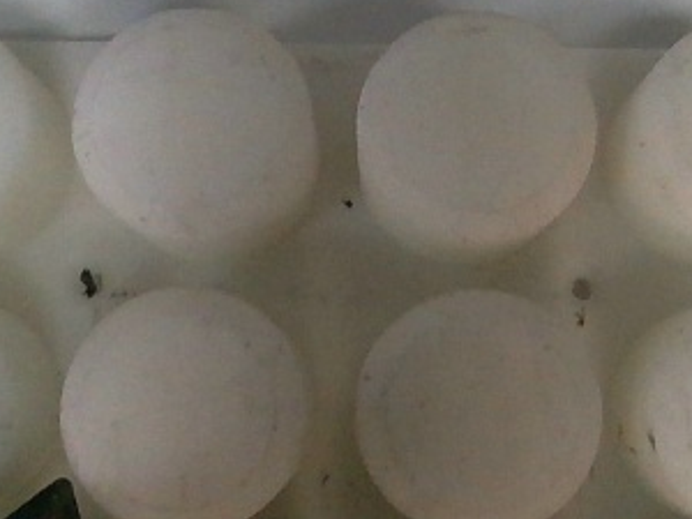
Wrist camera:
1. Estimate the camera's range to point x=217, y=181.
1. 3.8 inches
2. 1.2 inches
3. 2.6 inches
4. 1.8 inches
1
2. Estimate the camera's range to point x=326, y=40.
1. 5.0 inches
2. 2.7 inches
1
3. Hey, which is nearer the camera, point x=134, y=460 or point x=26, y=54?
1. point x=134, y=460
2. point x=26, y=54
1
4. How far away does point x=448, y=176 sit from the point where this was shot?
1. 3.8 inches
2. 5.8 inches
1
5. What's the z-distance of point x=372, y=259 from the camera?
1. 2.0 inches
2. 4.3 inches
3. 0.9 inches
2
